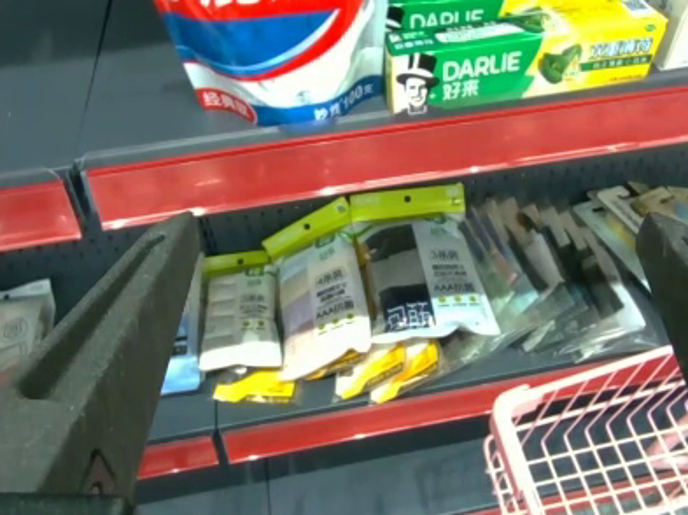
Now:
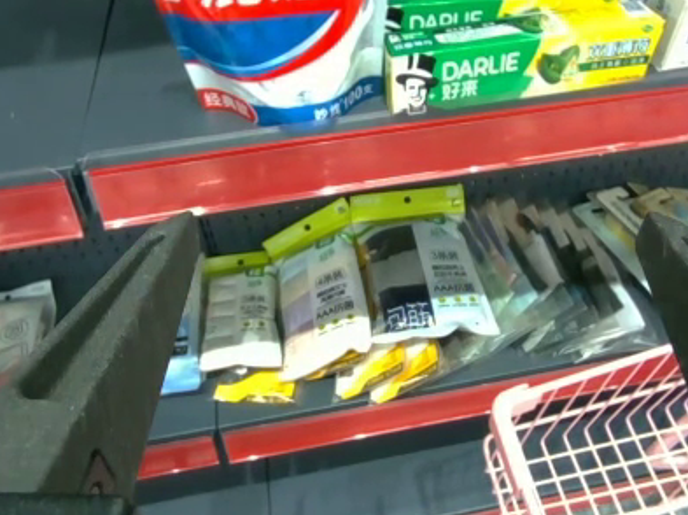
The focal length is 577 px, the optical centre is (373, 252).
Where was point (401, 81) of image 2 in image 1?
[402, 81]
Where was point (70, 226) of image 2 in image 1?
[69, 227]
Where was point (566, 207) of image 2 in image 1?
[566, 206]
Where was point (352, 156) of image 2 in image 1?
[352, 156]
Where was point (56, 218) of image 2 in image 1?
[55, 218]
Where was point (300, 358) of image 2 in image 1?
[299, 357]
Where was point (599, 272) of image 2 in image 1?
[600, 271]
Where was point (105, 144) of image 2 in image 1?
[104, 144]
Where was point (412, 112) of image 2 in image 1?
[412, 112]
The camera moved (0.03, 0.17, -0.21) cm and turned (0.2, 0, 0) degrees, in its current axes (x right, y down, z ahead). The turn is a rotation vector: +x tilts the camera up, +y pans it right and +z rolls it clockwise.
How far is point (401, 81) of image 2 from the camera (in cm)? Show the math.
In image 1: (402, 81)
Lens distortion: small
With the camera's turn undone = (402, 81) rotated by (-0.2, 0, 0) degrees = (402, 83)
Disparity in y = 83 - 81 = 2 px, too small to triangulate
Estimated depth ~ 34.8 cm
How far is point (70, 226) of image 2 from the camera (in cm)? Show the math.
In image 1: (69, 227)
Lens distortion: small
With the camera's turn undone = (69, 227) rotated by (-0.2, 0, 0) degrees = (69, 229)
Disparity in y = 229 - 226 = 3 px, too small to triangulate
Estimated depth ~ 36.3 cm
